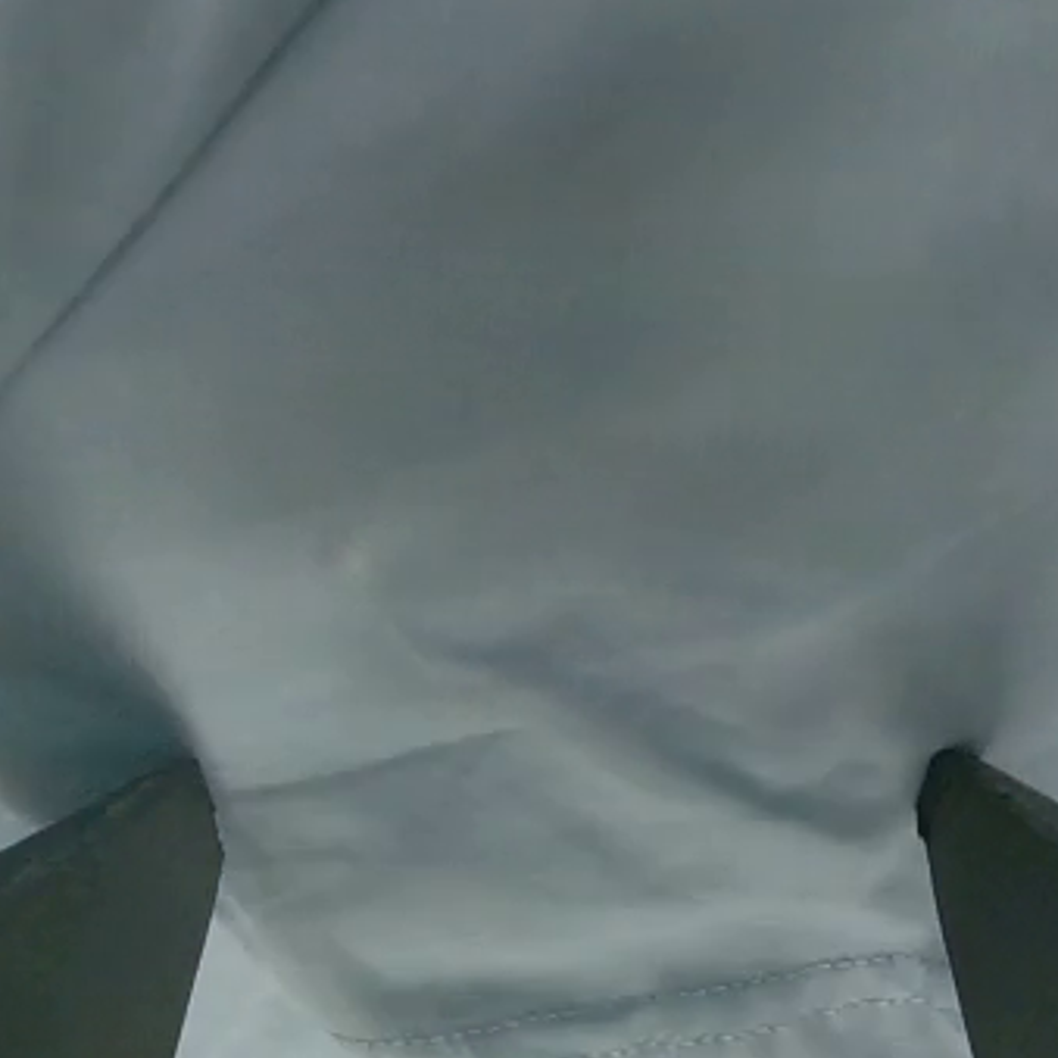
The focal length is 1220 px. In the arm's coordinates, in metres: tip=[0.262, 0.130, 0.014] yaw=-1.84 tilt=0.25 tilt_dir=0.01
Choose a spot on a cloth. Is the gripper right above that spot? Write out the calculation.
Cloth: at (613, 438)
Where the gripper would land: (572, 781)
Gap right in the image ≈ 0.005 m
Gap up in the image ≈ 0.049 m
Image right, in the arm's axes = (cos(yaw), sin(yaw)) = (cos(-1.84), sin(-1.84)) = (-0.266, -0.964)
Image up, in the arm's axes = (-sin(yaw), cos(yaw)) = (0.964, -0.266)
Move = gap right × image right + gap up × image up = 0.005 × (-0.266, -0.964) + 0.049 × (0.964, -0.266) = (0.046, -0.018) m
Goal = tip + move = (0.262, 0.130) + (0.046, -0.018) = (0.308, 0.112) m
Length of the move = √(0.046² + (-0.018)²) = 0.049 m
Lined up (within 0.02 m)? 0.049 ≥ 0.02, so no
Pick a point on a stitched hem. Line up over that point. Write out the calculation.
Stitched hem: at (644, 1034)
Where the gripper would land: (572, 781)
Gap right in the image ≈ 0.010 m
Gap up in the image ≈ -0.047 m
Image right, in the arm's axes = (cos(yaw), sin(yaw)) = (cos(-1.84), sin(-1.84)) = (-0.266, -0.964)
Image up, in the arm's axes = (-sin(yaw), cos(yaw)) = (0.964, -0.266)
Move = gap right × image right + gap up × image up = 0.010 × (-0.266, -0.964) + (-0.047) × (0.964, -0.266) = (-0.048, 0.003) m
Goal = tip + move = (0.262, 0.130) + (-0.048, 0.003) = (0.214, 0.133) m
Length of the move = √((-0.048)² + 0.003²) = 0.048 m
Already lined up (within 0.02 m)? 0.048 ≥ 0.02, so no
